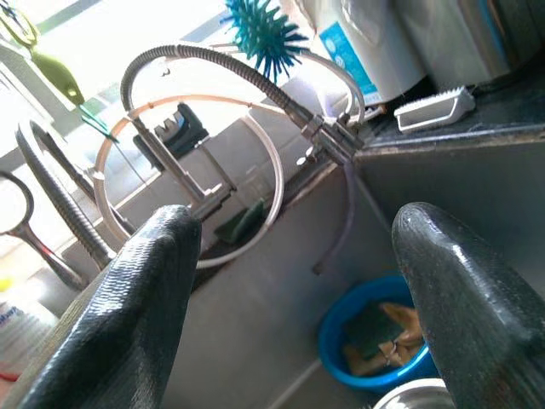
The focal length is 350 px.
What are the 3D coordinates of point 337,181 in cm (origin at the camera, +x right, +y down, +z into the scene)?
(8.8, -3.0, 47.6)

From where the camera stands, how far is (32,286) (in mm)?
417

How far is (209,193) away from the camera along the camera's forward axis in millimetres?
439

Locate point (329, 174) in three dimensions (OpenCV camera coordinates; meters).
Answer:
(0.077, -0.041, 0.470)

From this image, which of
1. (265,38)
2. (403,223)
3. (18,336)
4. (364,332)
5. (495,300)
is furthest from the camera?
(364,332)

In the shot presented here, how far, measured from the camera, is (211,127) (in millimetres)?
483

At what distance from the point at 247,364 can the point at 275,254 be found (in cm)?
15.2

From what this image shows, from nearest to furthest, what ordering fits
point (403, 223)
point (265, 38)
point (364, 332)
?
1. point (403, 223)
2. point (265, 38)
3. point (364, 332)

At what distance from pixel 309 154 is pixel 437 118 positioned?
0.491 feet

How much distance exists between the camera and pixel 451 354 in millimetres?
71

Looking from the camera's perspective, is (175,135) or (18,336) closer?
(18,336)

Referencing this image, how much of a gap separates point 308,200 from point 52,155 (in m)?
0.311

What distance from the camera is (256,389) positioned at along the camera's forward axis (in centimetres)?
46.1

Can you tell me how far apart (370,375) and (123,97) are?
437 millimetres

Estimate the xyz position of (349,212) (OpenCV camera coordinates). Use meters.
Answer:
(0.107, 0.013, 0.484)

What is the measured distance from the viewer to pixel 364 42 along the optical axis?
0.385m

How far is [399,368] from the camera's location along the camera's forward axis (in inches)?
13.99

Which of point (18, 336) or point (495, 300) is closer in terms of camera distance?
point (495, 300)

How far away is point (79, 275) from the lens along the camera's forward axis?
433 mm

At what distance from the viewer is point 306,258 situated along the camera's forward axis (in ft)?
1.554

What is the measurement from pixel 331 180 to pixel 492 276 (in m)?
0.414

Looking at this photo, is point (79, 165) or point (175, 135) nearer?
point (79, 165)

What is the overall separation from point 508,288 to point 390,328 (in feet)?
1.345
